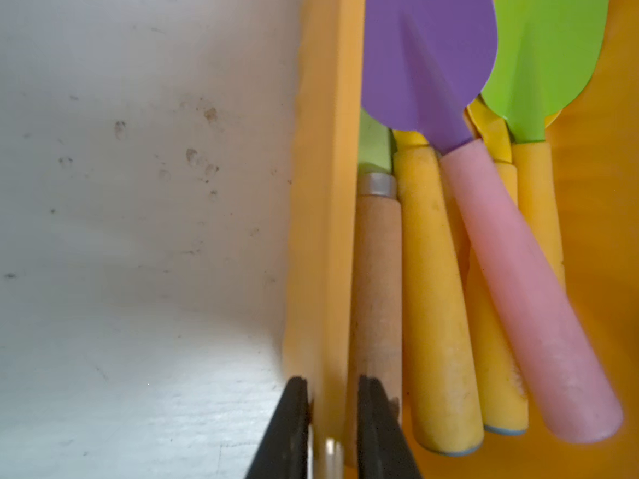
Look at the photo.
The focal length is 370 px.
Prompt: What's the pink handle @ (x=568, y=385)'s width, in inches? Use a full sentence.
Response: The pink handle @ (x=568, y=385) has a width of 0.9 in.

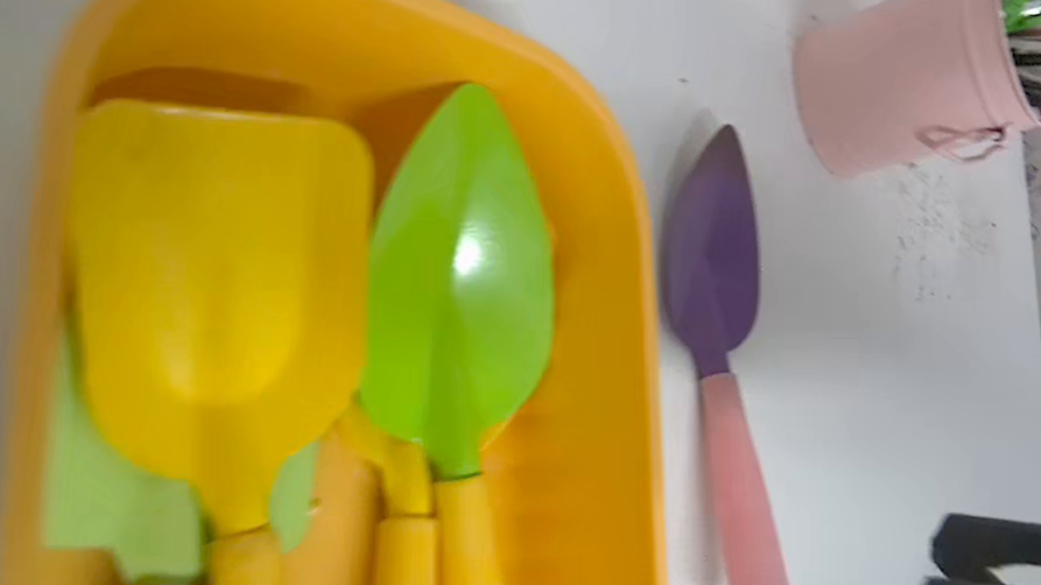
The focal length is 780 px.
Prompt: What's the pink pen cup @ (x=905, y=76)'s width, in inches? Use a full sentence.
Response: The pink pen cup @ (x=905, y=76) has a width of 4.5 in.

